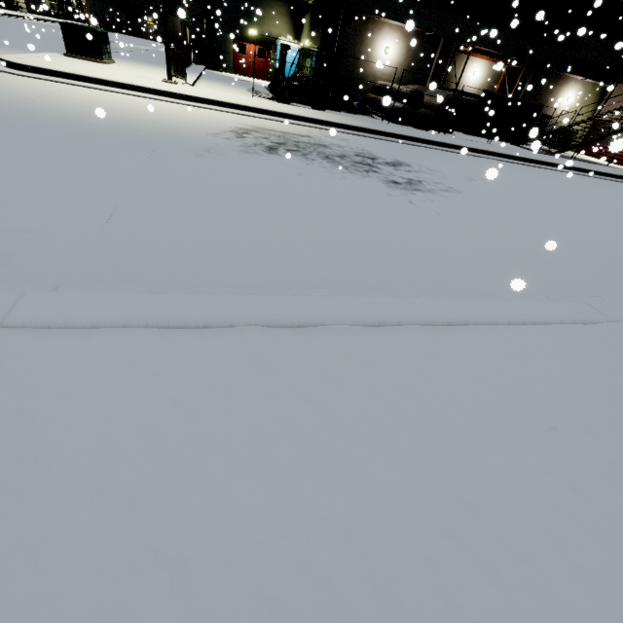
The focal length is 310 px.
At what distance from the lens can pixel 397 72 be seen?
21.1 meters

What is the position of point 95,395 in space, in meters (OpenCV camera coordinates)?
(-1.07, 0.42, 1.55)

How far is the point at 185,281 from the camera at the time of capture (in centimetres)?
284

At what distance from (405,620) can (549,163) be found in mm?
19704

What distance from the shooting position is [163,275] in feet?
9.34

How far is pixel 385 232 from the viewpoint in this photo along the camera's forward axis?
468 centimetres

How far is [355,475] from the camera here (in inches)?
58.0

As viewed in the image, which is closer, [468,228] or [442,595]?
[442,595]

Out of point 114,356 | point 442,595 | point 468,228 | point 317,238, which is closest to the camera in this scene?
point 442,595

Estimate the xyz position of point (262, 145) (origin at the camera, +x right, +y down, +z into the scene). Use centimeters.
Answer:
(-122, -413, 776)

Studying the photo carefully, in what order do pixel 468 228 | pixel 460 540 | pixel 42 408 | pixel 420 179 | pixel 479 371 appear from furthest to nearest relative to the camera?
pixel 420 179 > pixel 468 228 > pixel 479 371 > pixel 42 408 > pixel 460 540

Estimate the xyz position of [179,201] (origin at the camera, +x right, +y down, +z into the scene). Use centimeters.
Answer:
(-178, -149, 421)

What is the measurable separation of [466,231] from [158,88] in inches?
427

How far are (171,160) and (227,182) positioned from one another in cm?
130

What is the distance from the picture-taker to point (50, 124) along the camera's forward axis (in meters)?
5.89

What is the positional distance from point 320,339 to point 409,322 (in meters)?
0.79

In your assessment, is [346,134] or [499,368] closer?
[499,368]

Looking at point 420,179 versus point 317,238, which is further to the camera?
point 420,179

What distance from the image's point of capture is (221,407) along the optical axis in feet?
5.34

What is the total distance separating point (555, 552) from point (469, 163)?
13.4m

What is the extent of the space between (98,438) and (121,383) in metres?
0.30

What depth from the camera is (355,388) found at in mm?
1896

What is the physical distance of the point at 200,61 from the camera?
2420cm
